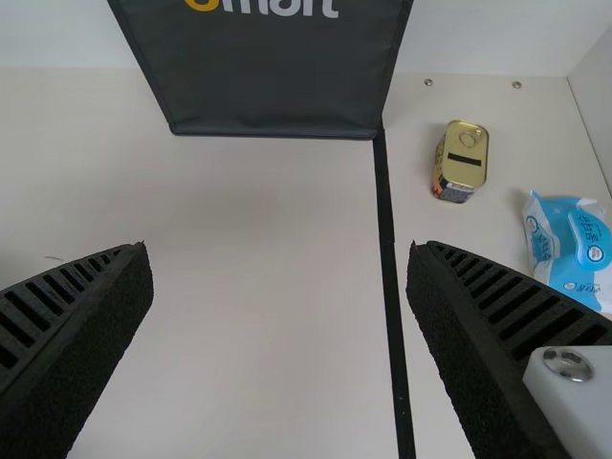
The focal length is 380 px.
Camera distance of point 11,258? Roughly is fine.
45 cm
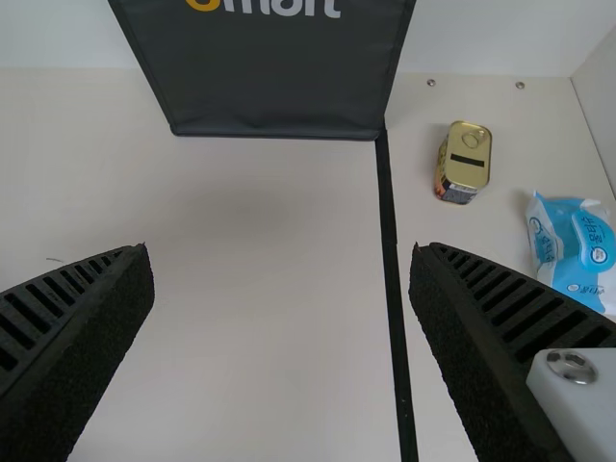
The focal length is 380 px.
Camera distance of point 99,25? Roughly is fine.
52 cm
